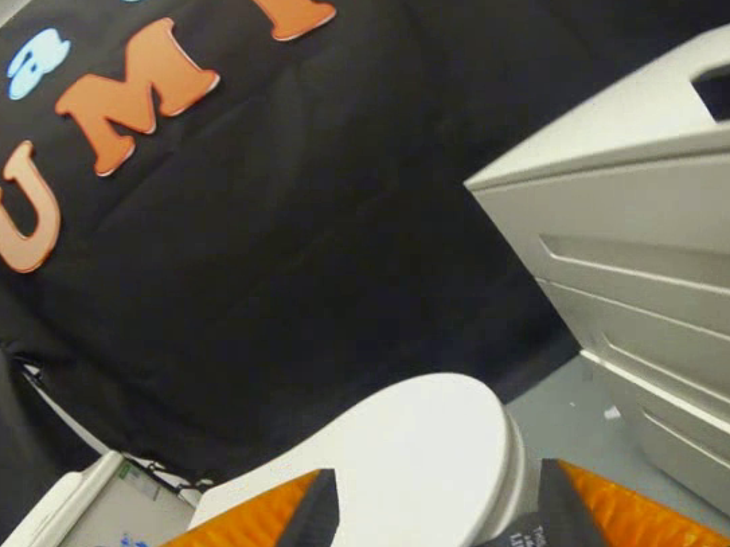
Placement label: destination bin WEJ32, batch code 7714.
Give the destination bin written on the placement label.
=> Bin WEJ32
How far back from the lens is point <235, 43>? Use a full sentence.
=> Measured from the camera, point <235, 43> is 87.3 cm away.
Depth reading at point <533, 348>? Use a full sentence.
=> Point <533, 348> has a depth from the camera of 113.1 cm.
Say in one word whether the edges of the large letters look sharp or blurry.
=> Sharp
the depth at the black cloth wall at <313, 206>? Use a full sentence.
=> The photo places the black cloth wall at <313, 206> at a depth of 98.7 cm.
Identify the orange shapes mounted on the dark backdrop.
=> They are large decorative capital letters, including a U and an M.
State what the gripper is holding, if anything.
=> The gripper does not appear to be holding anything.
